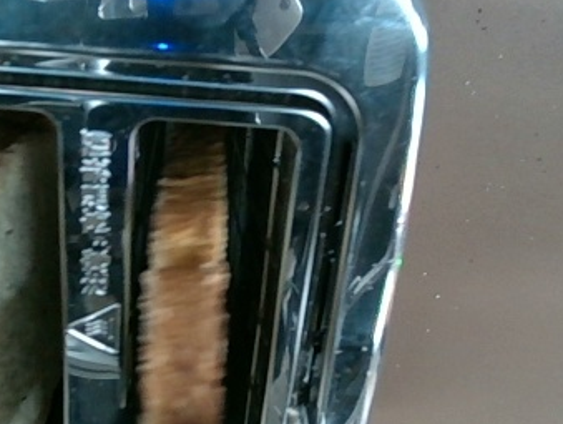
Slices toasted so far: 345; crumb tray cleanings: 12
Q1. what depth is the thinner-looking slice located at (185,345) at
I need it in mm.
A1. about 129 mm

Q2. Checking: how far is the spot at (176,67) from my camera right now? I need it in mm.
A2. about 129 mm

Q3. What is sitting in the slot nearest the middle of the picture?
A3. A slice of bread

Q4. Camera-to-spot at (215,353) range? I need it in mm.
A4. about 131 mm

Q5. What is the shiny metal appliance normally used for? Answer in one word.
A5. Toasting

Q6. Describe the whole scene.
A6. A shiny chrome toaster is seen up close from above, with bread in its slots. The metal between the slots has raised lettering and a triangular warning symbol. A plain brownish surface fills the right side of the picture.

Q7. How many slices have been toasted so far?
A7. So far, 345 slices have been toasted.

